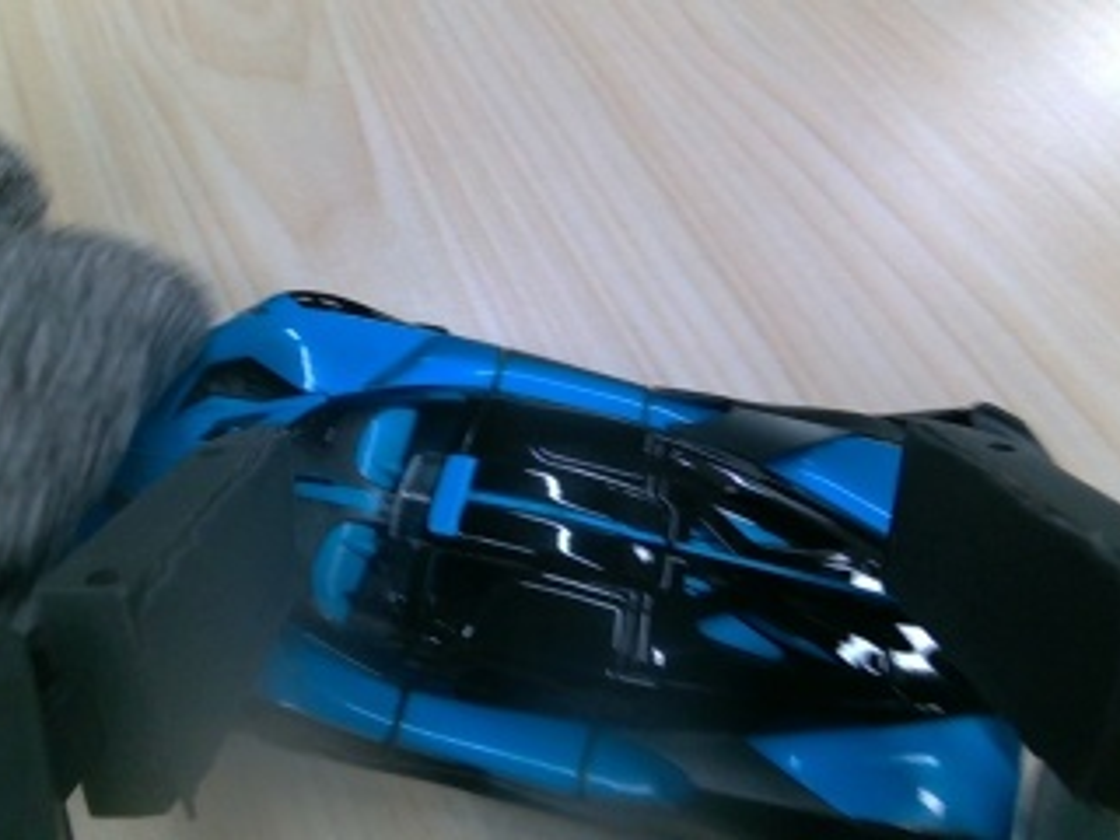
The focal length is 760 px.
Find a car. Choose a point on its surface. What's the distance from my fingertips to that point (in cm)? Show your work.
Where the fingertips would meet: pixel (587, 463), depth ≈ 11.2 cm
Car: pixel (596, 624), depth ≈ 10.1 cm
Ahead = object depth - fingertip depth = 10.1 - 11.2 = -1.1 cm
Right of the fingertips ≈ 0.0 cm
Down from the fingertips ≈ 2.1 cm
Distance = √(ahead² + right² + down²) = √((-1.1)² + 0.0² + 2.1²) = 2.4 cm
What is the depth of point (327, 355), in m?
0.121
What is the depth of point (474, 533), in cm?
10.6
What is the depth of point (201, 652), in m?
0.067
